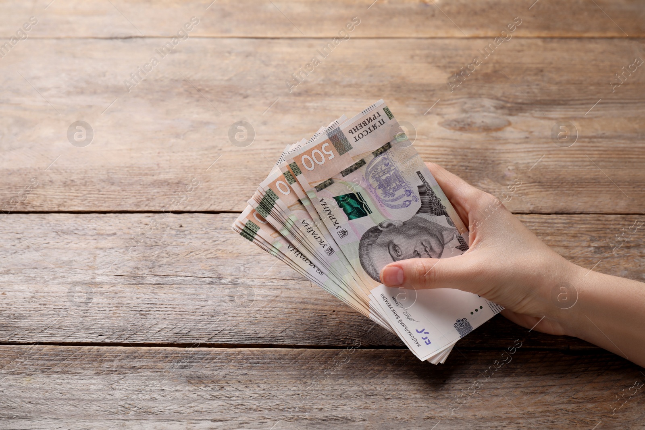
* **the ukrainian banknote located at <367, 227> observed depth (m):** 0.27
